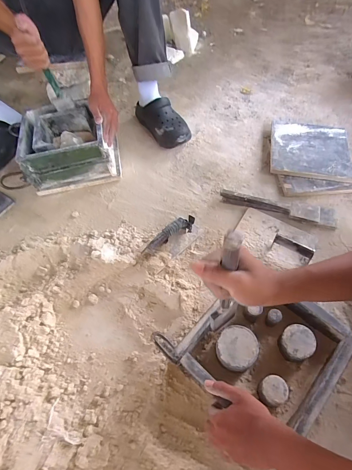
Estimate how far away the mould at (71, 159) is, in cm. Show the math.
Edge pixels: (16, 162), (117, 140)
Physical span ≈ 31.0 cm
Span in pixels = √((117 - 16)² + (162 - 140)²) = 103 px
Focal length ≈ 280 px
Depth = focal length × physical span / span in pixels = 280 × 31.0 / 103 = 84.3 cm
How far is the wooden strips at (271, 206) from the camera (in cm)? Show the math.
Edge pixels: (221, 191), (337, 220)
Physical span ≈ 33.7 cm
Span in pixels = √((337 - 221)² + (220 - 191)²) = 120 px
Depth = focal length × physical span / span in pixels = 280 × 33.7 / 120 = 78.6 cm
